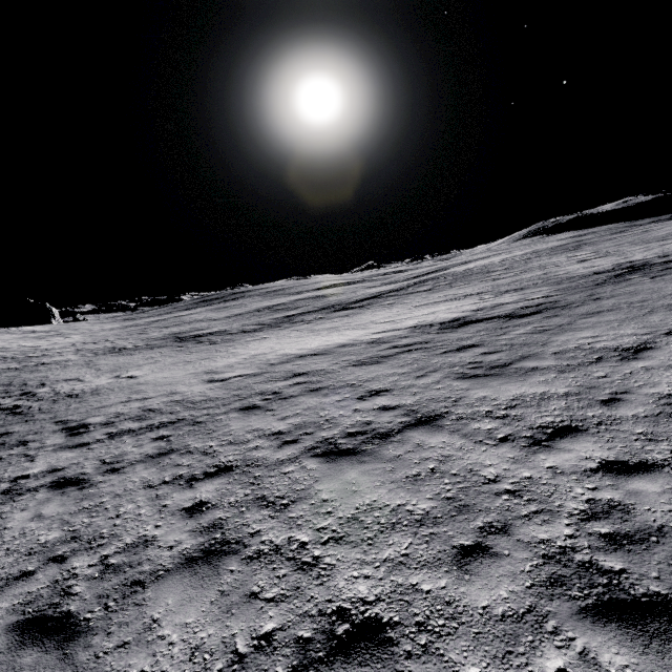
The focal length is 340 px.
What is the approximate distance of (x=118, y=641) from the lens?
10.9ft

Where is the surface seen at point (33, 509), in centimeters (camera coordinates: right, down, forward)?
(-571, 327, 633)

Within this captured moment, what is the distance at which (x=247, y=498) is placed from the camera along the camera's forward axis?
17.1 ft

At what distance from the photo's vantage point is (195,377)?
49.3 feet

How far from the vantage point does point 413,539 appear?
3.76 meters

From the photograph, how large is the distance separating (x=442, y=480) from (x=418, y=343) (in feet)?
28.1

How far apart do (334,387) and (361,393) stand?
45.9 inches

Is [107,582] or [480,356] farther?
[480,356]

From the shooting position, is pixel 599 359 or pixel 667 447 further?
pixel 599 359

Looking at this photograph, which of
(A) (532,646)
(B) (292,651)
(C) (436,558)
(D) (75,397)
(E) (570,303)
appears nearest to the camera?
(A) (532,646)

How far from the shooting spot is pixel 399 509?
4.26m

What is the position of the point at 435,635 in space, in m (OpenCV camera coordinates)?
(0.81, 2.46, 2.76)

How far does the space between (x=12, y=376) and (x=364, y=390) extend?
27300mm

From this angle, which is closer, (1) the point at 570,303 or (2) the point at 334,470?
(2) the point at 334,470

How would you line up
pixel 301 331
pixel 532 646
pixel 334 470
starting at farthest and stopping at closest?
pixel 301 331
pixel 334 470
pixel 532 646

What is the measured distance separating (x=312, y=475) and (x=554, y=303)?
41.8 feet

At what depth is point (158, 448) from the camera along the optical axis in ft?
26.0

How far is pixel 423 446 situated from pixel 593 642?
316cm

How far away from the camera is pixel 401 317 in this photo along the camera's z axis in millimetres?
19672

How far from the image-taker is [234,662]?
289cm

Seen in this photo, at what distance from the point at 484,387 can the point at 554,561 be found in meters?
4.55

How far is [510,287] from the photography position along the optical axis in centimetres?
1977

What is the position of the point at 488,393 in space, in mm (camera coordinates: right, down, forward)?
(3231, 1210, 7105)
